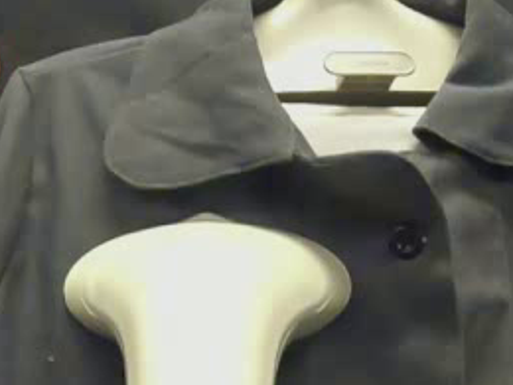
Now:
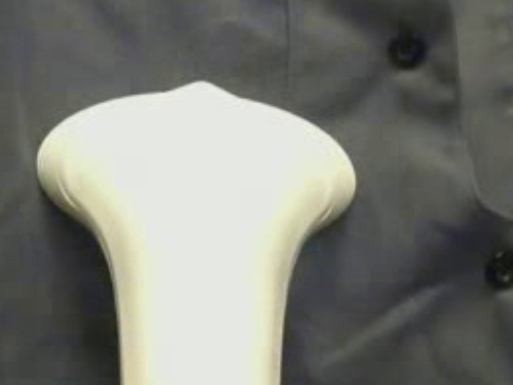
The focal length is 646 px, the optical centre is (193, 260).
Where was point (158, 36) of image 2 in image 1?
out of view
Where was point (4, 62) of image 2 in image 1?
out of view
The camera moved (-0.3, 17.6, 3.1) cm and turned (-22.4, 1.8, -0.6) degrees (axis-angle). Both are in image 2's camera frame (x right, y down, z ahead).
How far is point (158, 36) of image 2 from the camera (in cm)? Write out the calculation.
Match in image 1: out of view, so can't triangulate
Depth by eye ≈ 24.7 cm
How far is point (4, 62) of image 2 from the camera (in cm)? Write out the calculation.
Match in image 1: out of view, so can't triangulate
Depth by eye ≈ 23.1 cm
